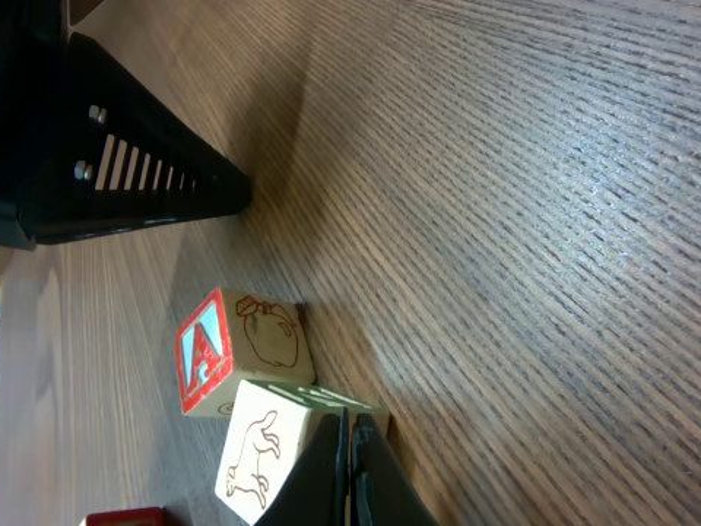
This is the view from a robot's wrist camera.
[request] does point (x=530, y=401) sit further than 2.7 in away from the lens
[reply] yes
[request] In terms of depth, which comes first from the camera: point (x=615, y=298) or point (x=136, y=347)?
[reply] point (x=615, y=298)
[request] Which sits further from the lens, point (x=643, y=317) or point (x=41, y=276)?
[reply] point (x=41, y=276)
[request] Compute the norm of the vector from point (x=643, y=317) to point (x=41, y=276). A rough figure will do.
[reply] 20 in
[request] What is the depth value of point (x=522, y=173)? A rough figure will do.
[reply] 4 in
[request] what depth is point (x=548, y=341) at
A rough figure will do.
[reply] 4 in
